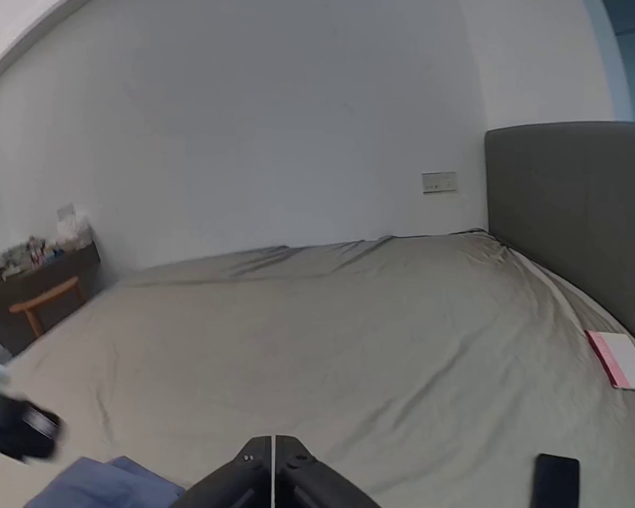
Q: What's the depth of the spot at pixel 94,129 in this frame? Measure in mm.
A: It's 1428 mm away.
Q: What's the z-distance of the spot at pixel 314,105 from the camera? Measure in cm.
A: Around 138.0 cm.
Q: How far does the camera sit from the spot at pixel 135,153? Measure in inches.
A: 57.9 in from the camera.
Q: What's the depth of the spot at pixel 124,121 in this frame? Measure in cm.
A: That's 141.8 cm.
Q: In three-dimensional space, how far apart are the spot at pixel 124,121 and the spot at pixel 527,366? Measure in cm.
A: 198.9 cm
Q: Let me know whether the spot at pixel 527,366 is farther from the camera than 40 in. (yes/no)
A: no
